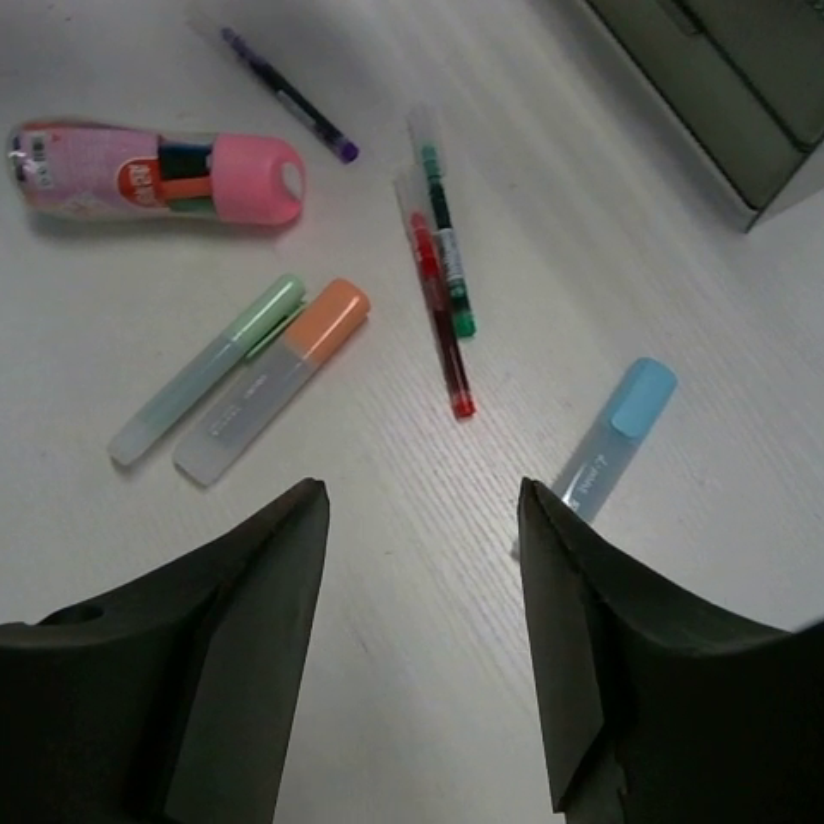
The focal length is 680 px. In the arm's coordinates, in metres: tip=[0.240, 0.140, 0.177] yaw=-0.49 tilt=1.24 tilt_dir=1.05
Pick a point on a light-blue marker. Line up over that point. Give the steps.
Light-blue marker: pixel (613, 431)
Spot straight below the gripper: (408, 582)
Gap right in the picture: about 0.095 m
Gap up in the picture: about 0.069 m
Picture right, in the arm's axes = (cos(yaw), sin(yaw)) = (cos(-0.49), sin(-0.49)) = (0.882, -0.471)
Picture up, in the arm's axes = (-sin(yaw), cos(yaw)) = (0.471, 0.882)
Move = gap right * picture right + gap up * picture up = 0.095 * (0.882, -0.471) + 0.069 * (0.471, 0.882) = (0.116, 0.016) m
New position = tip + move = (0.240, 0.140) + (0.116, 0.016) = (0.356, 0.156) m
Length of the move = sqrt(0.116^2 + 0.016^2) = 0.117 m
Lined up to begin with (within 0.02 m)? 0.117 >= 0.02, so no
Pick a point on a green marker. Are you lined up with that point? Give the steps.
Green marker: pixel (212, 368)
Spot straight below the gripper: (408, 582)
Gap right in the picture: about -0.094 m
Gap up in the picture: about 0.096 m
Picture right, in the arm's axes = (cos(yaw), sin(yaw)) = (cos(-0.49), sin(-0.49)) = (0.882, -0.471)
Picture up, in the arm's axes = (-sin(yaw), cos(yaw)) = (0.471, 0.882)
Move = gap right * picture right + gap up * picture up = -0.094 * (0.882, -0.471) + 0.096 * (0.471, 0.882) = (-0.038, 0.129) m
New position = tip + move = (0.240, 0.140) + (-0.038, 0.129) = (0.202, 0.269) m
Length of the move = sqrt((-0.038)^2 + 0.129^2) = 0.134 m
Lined up (within 0.02 m)? 0.134 >= 0.02, so no
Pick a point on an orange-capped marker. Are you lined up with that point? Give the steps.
Orange-capped marker: pixel (270, 383)
Spot straight below the gripper: (408, 582)
Gap right in the picture: about -0.066 m
Gap up in the picture: about 0.088 m
Picture right, in the arm's axes = (cos(yaw), sin(yaw)) = (cos(-0.49), sin(-0.49)) = (0.882, -0.471)
Picture up, in the arm's axes = (-sin(yaw), cos(yaw)) = (0.471, 0.882)
Move = gap right * picture right + gap up * picture up = -0.066 * (0.882, -0.471) + 0.088 * (0.471, 0.882) = (-0.017, 0.109) m
New position = tip + move = (0.240, 0.140) + (-0.017, 0.109) = (0.223, 0.249) m
Length of the move = sqrt((-0.017)^2 + 0.109^2) = 0.110 m
Lined up (within 0.02 m)? 0.110 >= 0.02, so no
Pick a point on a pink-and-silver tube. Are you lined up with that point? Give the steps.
Pink-and-silver tube: pixel (160, 172)
Spot straight below the gripper: (408, 582)
Gap right in the picture: about -0.123 m
Gap up in the picture: about 0.184 m
Picture right, in the arm's axes = (cos(yaw), sin(yaw)) = (cos(-0.49), sin(-0.49)) = (0.882, -0.471)
Picture up, in the arm's axes = (-sin(yaw), cos(yaw)) = (0.471, 0.882)
Move = gap right * picture right + gap up * picture up = -0.123 * (0.882, -0.471) + 0.184 * (0.471, 0.882) = (-0.022, 0.220) m
New position = tip + move = (0.240, 0.140) + (-0.022, 0.220) = (0.218, 0.360) m
Length of the move = sqrt((-0.022)^2 + 0.220^2) = 0.221 m
Lined up (within 0.02 m)? 0.221 >= 0.02, so no
